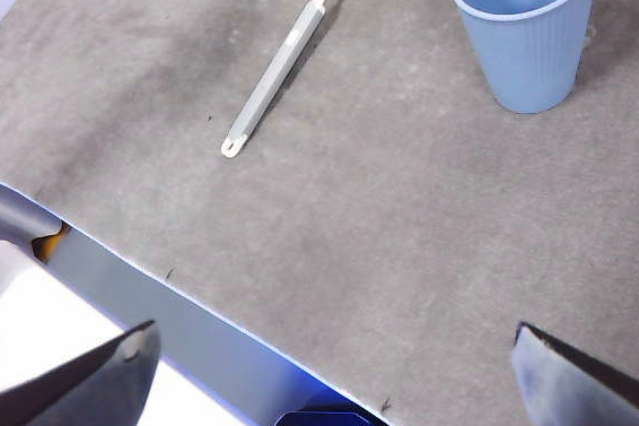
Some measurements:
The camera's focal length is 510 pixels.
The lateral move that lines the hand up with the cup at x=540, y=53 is 12 cm right.
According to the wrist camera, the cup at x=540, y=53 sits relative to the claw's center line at 6 cm up.
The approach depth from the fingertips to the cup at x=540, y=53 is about 20 cm.
